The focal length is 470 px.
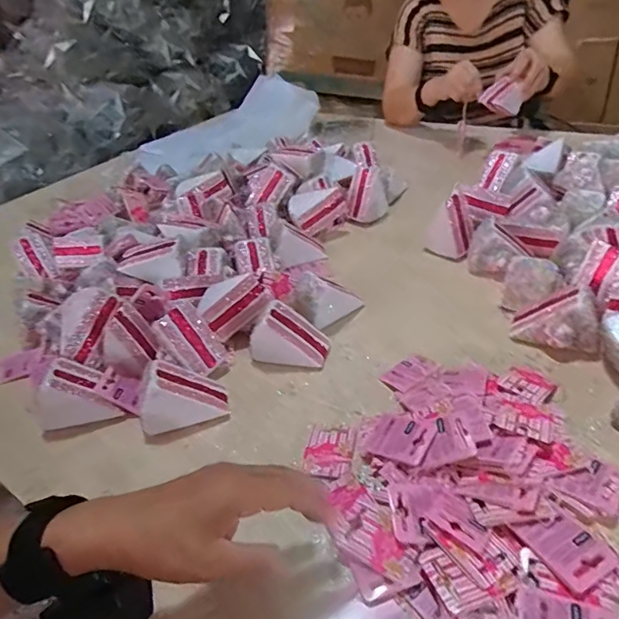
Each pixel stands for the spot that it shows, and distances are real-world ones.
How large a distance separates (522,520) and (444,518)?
60 mm

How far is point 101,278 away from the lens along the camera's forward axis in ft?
2.18

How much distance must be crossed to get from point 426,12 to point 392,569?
1.39 metres

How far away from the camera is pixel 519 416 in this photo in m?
0.43

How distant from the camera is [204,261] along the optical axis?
2.274ft

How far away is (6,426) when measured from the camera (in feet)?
1.90

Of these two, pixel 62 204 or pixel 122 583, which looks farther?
pixel 62 204

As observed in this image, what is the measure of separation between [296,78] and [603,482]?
2442 mm

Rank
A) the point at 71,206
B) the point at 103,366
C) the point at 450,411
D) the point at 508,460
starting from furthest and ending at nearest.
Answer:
the point at 71,206
the point at 103,366
the point at 450,411
the point at 508,460

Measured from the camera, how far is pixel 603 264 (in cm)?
54.2

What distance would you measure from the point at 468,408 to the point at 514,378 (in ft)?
0.28

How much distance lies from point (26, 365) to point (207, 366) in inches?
10.08

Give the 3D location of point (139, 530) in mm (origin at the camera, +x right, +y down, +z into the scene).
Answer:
(-100, 130, 277)

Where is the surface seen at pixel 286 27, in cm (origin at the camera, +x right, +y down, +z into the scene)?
(-11.9, -145.1, 242.6)

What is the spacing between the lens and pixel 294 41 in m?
2.27

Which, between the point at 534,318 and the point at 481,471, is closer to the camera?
the point at 481,471

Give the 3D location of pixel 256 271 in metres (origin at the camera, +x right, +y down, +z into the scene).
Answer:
(-0.076, -0.054, 0.676)

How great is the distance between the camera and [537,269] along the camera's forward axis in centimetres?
57.5

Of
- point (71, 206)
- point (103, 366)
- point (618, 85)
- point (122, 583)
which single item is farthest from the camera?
point (618, 85)

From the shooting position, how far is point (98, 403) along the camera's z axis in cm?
53.7

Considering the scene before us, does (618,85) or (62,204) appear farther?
(618,85)

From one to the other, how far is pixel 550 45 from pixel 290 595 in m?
1.42

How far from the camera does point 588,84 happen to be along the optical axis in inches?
83.10
